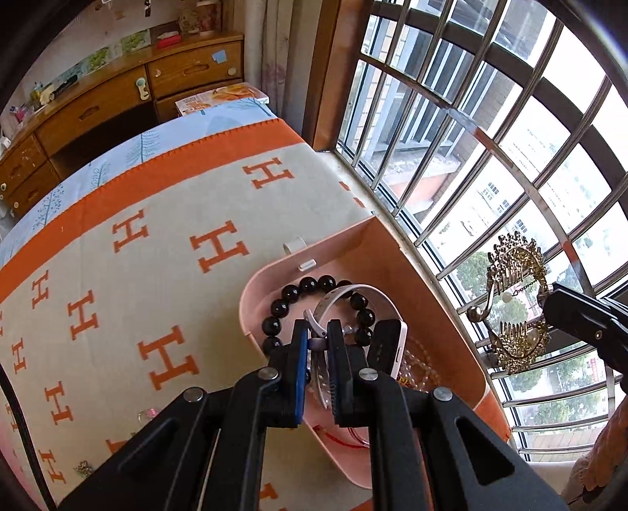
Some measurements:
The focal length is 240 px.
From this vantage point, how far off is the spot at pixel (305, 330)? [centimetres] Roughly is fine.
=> about 11 centimetres
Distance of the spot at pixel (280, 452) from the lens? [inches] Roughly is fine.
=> about 6 inches
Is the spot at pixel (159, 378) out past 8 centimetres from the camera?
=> yes
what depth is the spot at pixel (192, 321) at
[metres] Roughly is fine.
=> about 0.18 metres
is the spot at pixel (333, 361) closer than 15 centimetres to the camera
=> yes
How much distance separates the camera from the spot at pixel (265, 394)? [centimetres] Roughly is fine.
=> about 7 centimetres
